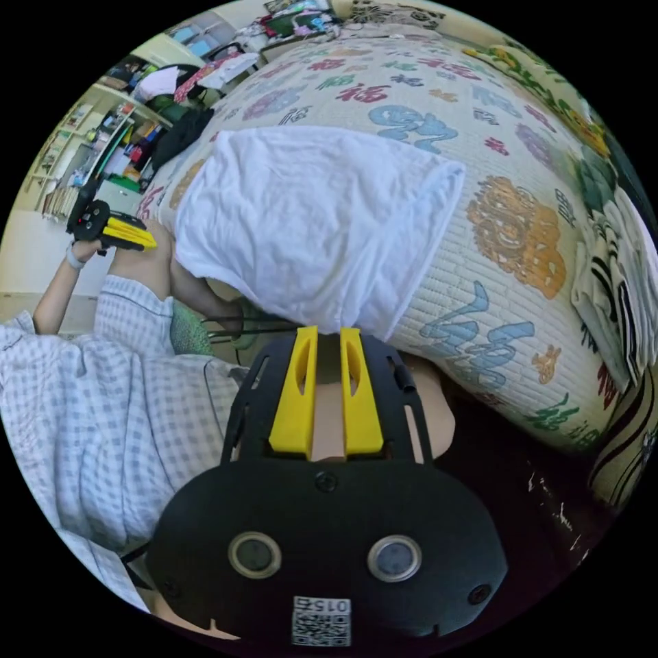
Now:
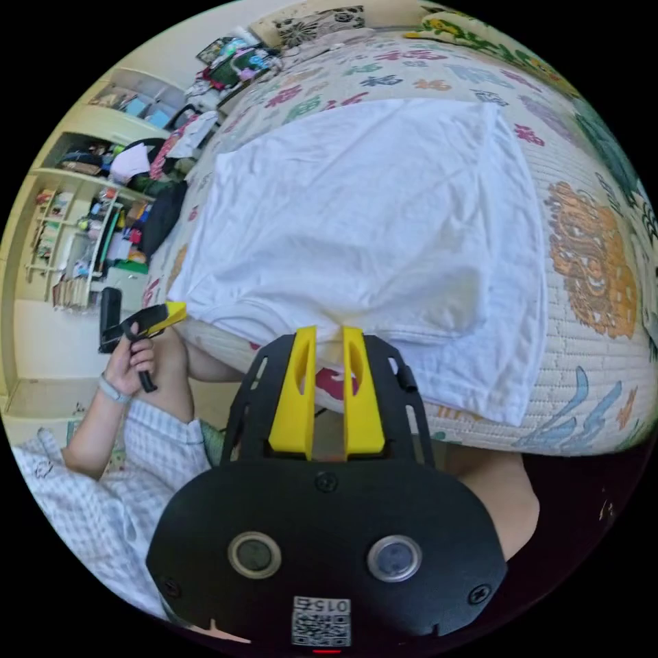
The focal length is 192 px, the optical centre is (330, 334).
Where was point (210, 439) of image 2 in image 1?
[180, 316]
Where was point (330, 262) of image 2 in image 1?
[316, 184]
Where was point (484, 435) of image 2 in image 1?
[396, 314]
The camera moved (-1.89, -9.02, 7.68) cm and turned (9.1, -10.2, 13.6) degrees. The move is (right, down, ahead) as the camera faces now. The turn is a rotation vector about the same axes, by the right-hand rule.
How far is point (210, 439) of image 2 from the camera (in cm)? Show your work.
In image 1: (180, 316)
Lens distortion: too large to triangulate
Depth by eye ≈ 23.6 cm
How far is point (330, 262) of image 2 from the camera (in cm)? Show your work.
In image 1: (316, 184)
Lens distortion: too large to triangulate
Depth by eye ≈ 15.2 cm
